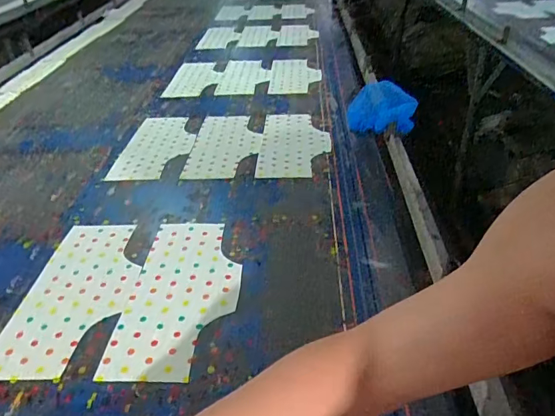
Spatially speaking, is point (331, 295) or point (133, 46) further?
point (133, 46)

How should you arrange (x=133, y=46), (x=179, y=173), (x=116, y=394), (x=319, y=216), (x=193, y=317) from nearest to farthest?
(x=116, y=394), (x=193, y=317), (x=319, y=216), (x=179, y=173), (x=133, y=46)

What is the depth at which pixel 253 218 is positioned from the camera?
2.722 ft

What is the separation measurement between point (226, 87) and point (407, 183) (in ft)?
2.394

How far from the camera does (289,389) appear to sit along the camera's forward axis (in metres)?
0.400

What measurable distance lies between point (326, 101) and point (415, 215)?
2.000 ft

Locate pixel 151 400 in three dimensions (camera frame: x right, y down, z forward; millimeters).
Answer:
(-153, 234, 542)

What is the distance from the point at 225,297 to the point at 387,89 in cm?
69.6

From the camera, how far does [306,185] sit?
36.59 inches

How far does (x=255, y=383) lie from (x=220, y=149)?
0.712 m

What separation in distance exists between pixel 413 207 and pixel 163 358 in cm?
52.0

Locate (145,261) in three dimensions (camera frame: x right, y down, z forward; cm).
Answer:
(-21.9, 8.9, 74.2)

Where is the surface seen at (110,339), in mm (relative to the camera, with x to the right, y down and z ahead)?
(-233, 183, 623)

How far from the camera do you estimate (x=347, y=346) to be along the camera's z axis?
15.72 inches

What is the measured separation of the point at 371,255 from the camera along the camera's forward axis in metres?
0.747

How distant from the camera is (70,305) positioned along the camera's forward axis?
67.7 centimetres

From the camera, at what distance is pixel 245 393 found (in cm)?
41.8

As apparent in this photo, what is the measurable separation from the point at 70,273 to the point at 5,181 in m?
0.470

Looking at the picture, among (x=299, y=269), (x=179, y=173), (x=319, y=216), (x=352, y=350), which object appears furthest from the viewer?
(x=179, y=173)

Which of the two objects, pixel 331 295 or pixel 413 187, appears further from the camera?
pixel 413 187

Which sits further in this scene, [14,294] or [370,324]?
[14,294]

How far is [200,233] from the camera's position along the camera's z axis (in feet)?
2.621

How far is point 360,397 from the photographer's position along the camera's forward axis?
1.247 ft
